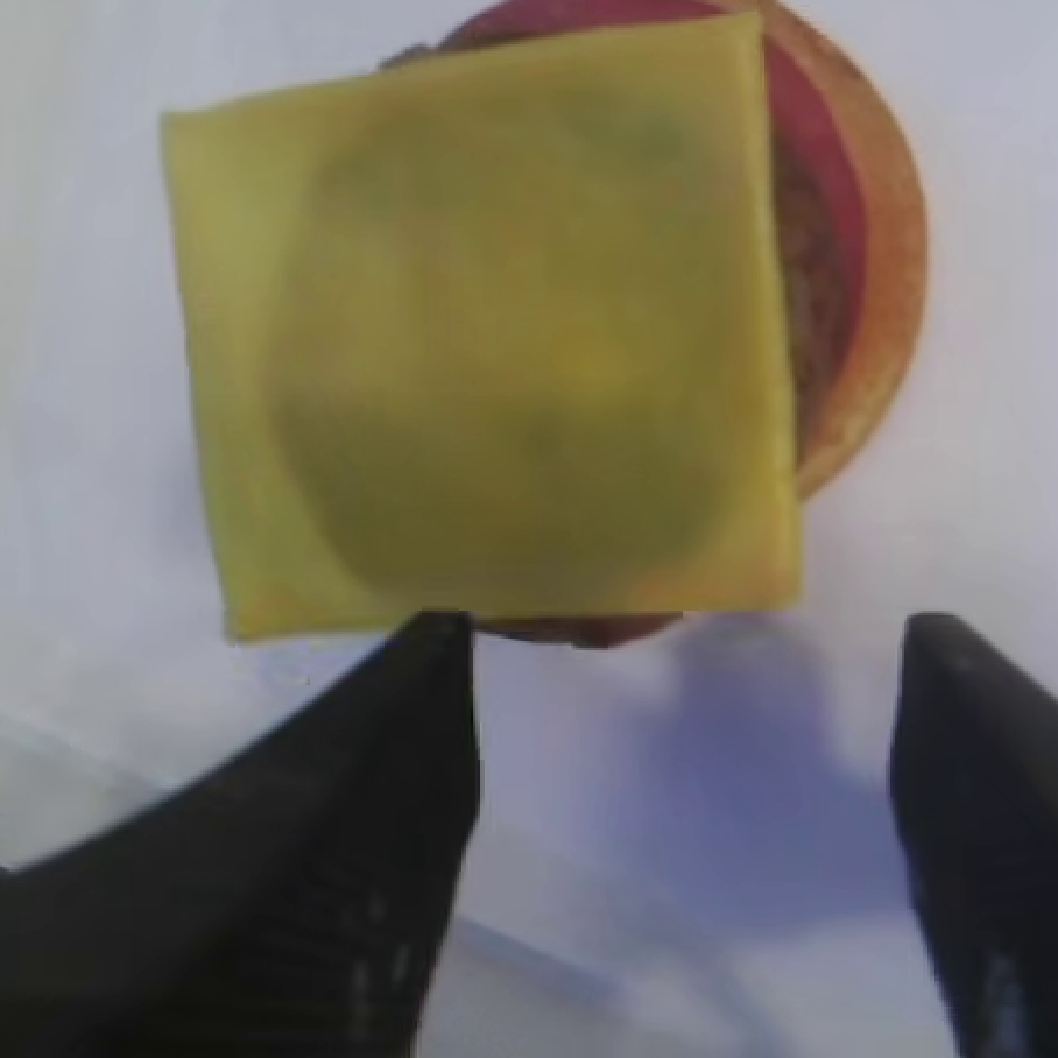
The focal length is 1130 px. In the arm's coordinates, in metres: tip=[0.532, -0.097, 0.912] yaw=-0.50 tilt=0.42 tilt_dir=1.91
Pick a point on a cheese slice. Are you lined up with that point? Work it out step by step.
Cheese slice: at (483, 276)
Spot straight below the gripper: (770, 616)
Gap right in the picture ≈ -0.042 m
Gap up in the picture ≈ 0.046 m
Picture right, in the arm's axes = (cos(yaw), sin(yaw)) = (cos(-0.50), sin(-0.50)) = (0.878, -0.479)
Picture up, in the arm's axes = (-sin(yaw), cos(yaw)) = (0.479, 0.878)
Move = gap right · picture right + gap up · picture up = -0.042 · (0.878, -0.479) + 0.046 · (0.479, 0.878) = (-0.015, 0.061) m
New position = tip + move = (0.532, -0.097) + (-0.015, 0.061) = (0.517, -0.036) m
Distance to move = √((-0.015)² + 0.061²) = 0.063 m
Lined up (within 0.02 m)? 0.063 ≥ 0.02, so no
